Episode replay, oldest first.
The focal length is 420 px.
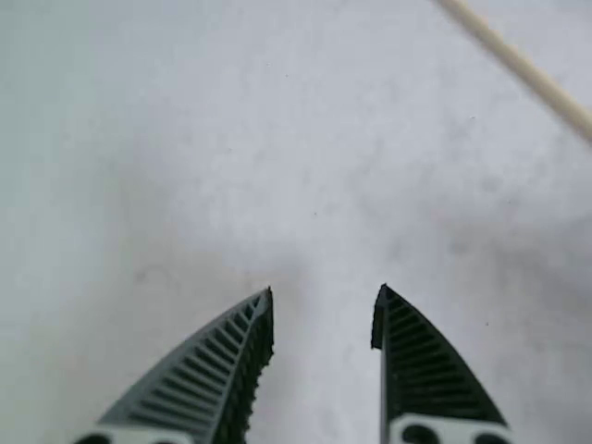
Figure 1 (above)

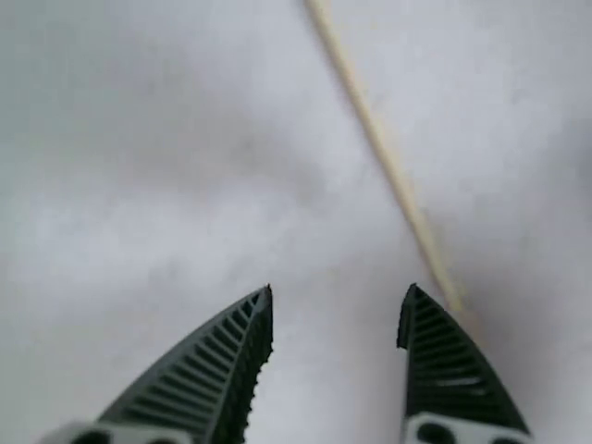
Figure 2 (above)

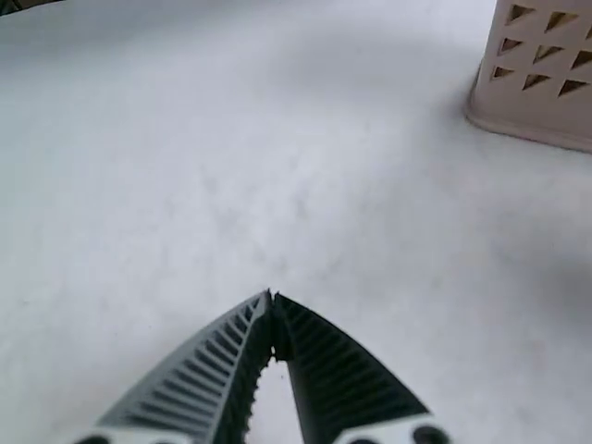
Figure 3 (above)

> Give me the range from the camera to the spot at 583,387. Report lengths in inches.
6.0 inches or so.
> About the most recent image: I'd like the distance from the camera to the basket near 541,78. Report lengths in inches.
It's roughly 7.6 inches from the lens.
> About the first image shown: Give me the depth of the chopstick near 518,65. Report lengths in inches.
Looks like 7.4 inches.
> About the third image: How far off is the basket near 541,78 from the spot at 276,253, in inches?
They're about 5.8 inches apart.
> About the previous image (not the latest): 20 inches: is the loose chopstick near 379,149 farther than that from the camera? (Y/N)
N
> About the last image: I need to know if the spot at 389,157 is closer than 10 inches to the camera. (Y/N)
Y
